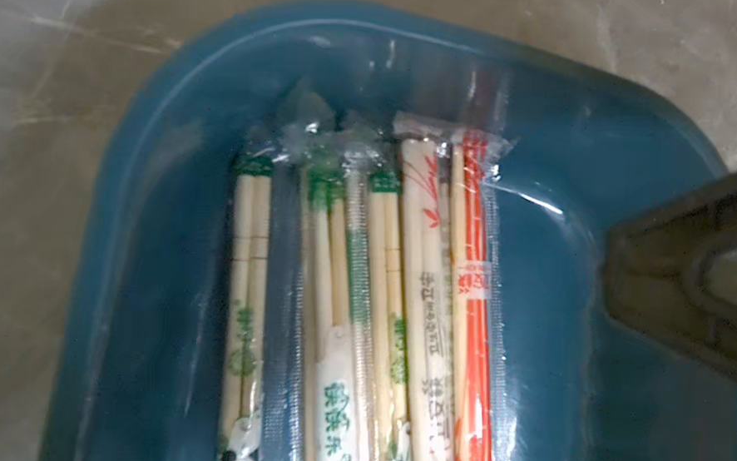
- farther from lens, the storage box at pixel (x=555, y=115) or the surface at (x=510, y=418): The surface at (x=510, y=418).
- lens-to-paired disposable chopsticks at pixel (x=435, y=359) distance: 163 mm.
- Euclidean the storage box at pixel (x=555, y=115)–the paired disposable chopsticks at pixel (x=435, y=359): 76 mm.
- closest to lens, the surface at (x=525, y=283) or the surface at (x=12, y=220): The surface at (x=12, y=220).
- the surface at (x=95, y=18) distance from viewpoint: 174 mm.
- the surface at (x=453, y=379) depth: 166 mm.
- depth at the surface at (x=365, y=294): 163 mm.
